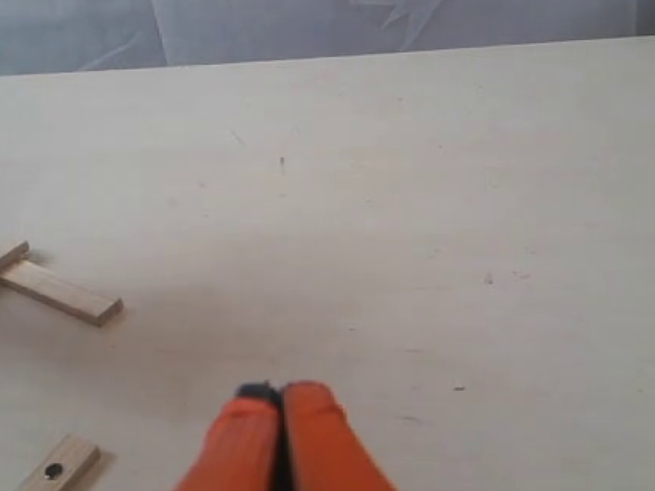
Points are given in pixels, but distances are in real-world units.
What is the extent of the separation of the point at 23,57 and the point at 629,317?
68.4 centimetres

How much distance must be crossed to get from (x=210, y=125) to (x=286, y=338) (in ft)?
0.819

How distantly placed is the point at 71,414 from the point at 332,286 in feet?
0.489

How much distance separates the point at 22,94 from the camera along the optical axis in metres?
0.655

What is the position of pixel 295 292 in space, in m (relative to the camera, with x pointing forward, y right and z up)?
(0.413, -0.017, -0.026)

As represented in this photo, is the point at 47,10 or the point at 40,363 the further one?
the point at 47,10

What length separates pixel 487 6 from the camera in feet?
2.433

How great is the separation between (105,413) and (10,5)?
58.6 cm

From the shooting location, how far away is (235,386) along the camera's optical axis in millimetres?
362

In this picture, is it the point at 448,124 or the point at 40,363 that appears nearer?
the point at 40,363

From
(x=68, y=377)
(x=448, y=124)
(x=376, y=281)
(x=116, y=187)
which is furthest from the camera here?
(x=448, y=124)

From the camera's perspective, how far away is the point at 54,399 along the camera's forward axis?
1.191 feet

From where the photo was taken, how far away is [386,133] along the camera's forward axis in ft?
1.797

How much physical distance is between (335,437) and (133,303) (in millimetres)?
336

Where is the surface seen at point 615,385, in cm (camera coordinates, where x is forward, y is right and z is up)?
(34.8, 12.7, -6.2)

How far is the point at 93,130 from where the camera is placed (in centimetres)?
59.0

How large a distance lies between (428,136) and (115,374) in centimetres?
28.0

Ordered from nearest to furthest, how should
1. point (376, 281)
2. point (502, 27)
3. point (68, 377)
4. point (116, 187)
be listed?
point (68, 377)
point (376, 281)
point (116, 187)
point (502, 27)

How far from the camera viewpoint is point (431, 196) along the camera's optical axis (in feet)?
1.571

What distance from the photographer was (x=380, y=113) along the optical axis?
57.5cm

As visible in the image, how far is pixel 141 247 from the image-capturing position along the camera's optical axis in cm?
45.8

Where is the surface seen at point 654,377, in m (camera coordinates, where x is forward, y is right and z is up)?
(0.350, 0.145, -0.059)

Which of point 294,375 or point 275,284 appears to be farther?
point 275,284
